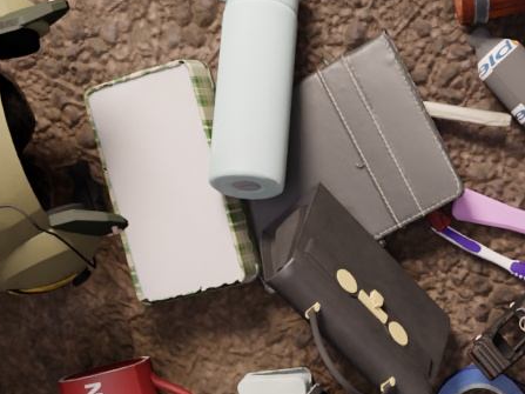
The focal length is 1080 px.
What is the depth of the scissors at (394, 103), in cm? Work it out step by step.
Opposite edges: (368, 42), (460, 194)
Actual size across the line of sight: about 16.0 cm
Apparent size = sqrt((460 - 368)^2 + (194 - 42)^2) = 178 px
Depth = focal length * actual size / apparent size = 1080 * 16.0 / 178 = 97.1 cm
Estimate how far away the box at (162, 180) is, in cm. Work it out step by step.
Opposite edges: (141, 70), (199, 293)
Actual size across the line of sight: about 20.7 cm
Apparent size = sqrt((199 - 141)^2 + (293 - 70)^2) = 230 px
Depth = focal length * actual size / apparent size = 1080 * 20.7 / 230 = 97.2 cm
